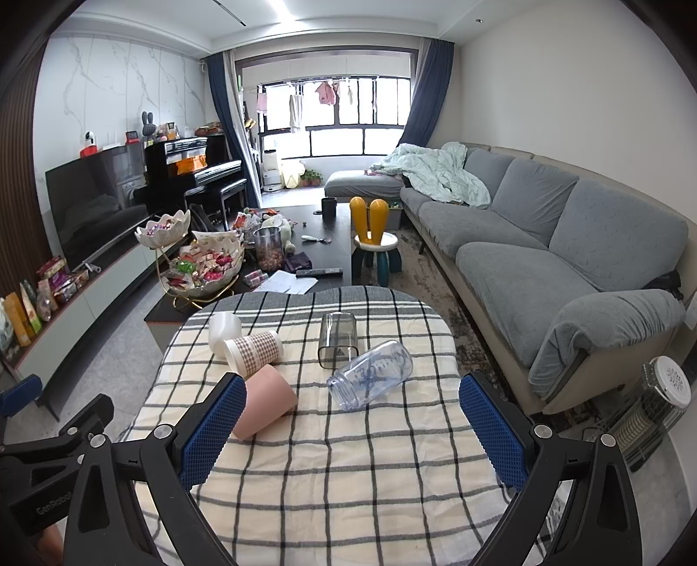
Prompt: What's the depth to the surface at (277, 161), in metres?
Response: 4.18 m

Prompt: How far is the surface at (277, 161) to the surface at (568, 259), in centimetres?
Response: 457 cm

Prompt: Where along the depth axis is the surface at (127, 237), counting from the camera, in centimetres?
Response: 155 cm

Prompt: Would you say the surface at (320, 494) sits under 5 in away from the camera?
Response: no

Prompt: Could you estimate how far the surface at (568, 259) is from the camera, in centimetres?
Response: 99 cm

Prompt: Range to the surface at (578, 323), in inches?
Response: 17 in

